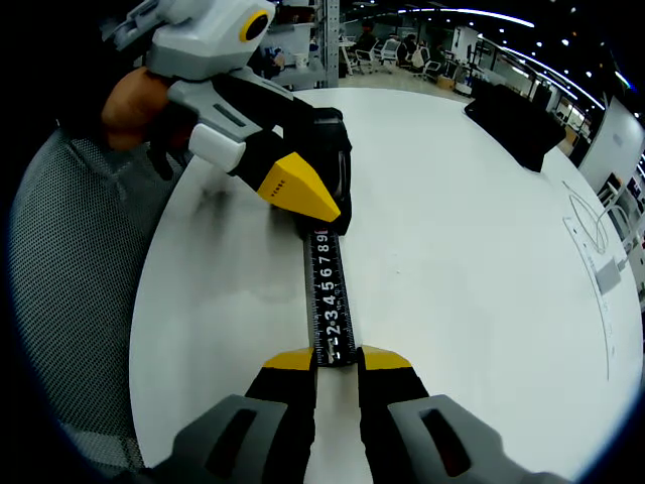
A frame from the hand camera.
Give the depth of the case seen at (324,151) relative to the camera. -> about 12.1 cm
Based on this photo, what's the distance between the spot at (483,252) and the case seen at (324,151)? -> about 16.1 cm
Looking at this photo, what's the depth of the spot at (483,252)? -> about 15.9 cm
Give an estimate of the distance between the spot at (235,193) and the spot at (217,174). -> about 5.6 cm
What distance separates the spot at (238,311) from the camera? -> about 13.9 cm
